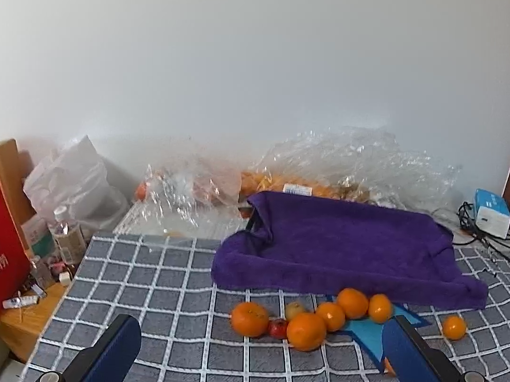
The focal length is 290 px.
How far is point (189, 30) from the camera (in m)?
0.494
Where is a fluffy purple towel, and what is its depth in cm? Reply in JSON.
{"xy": [302, 244], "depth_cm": 45.3}
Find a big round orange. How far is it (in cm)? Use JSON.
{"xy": [307, 331], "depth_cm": 28.1}
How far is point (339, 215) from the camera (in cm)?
51.7
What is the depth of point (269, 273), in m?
0.365
